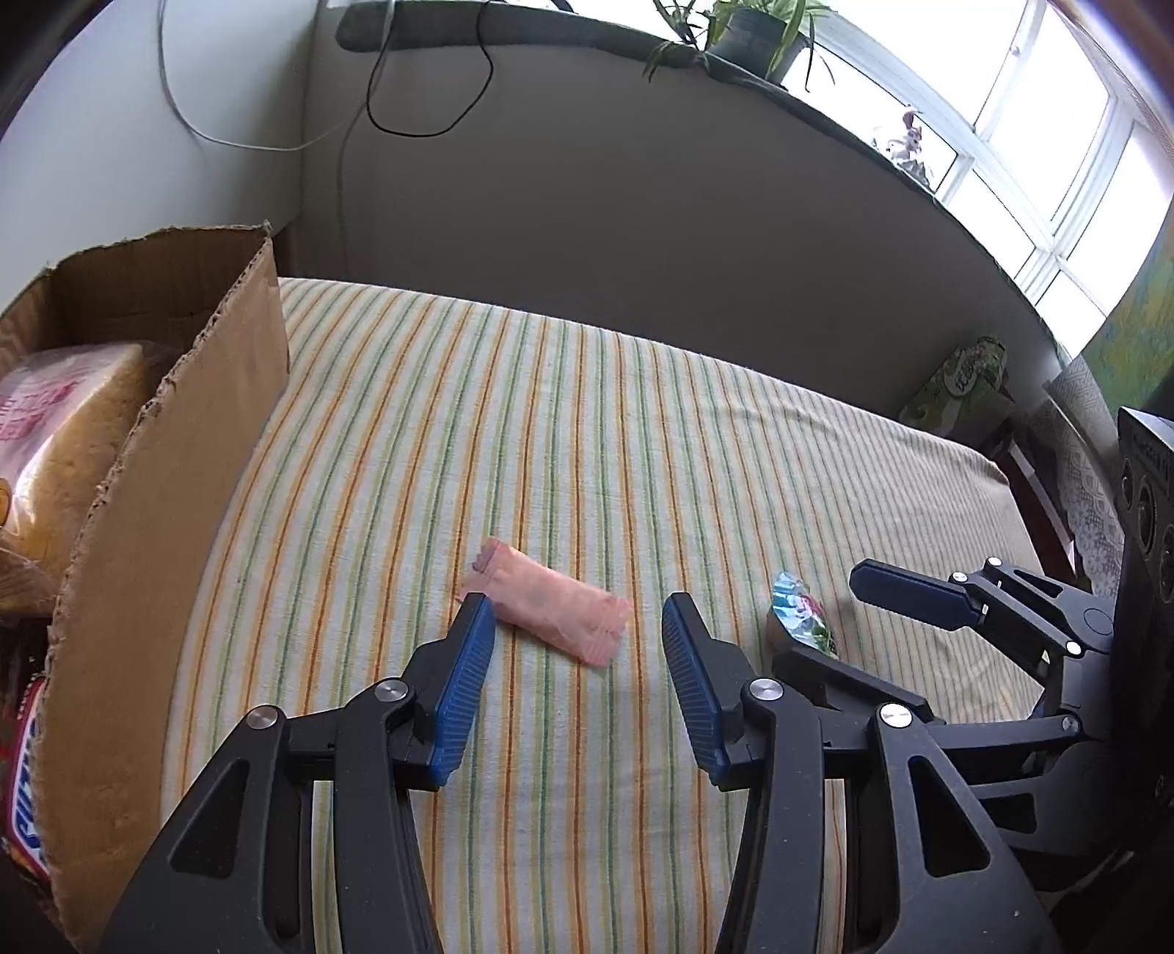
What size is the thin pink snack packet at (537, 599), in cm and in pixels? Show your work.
True size ≈ 4.8 cm
Edge pixels: (472, 569), (620, 638)
Apparent size = √((620 − 472)² + (638 − 569)²) = 163 px
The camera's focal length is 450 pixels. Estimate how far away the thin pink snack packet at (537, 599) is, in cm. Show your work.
Depth = focal length × true size / apparent size = 450 × 4.8 / 163 = 13.3 cm
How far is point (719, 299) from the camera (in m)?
0.591
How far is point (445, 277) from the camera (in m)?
0.561
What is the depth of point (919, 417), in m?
0.701
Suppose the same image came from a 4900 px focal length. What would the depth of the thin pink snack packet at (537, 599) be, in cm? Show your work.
Depth = focal length × true size / apparent size = 4900 × 4.8 / 163 = 144.3 cm
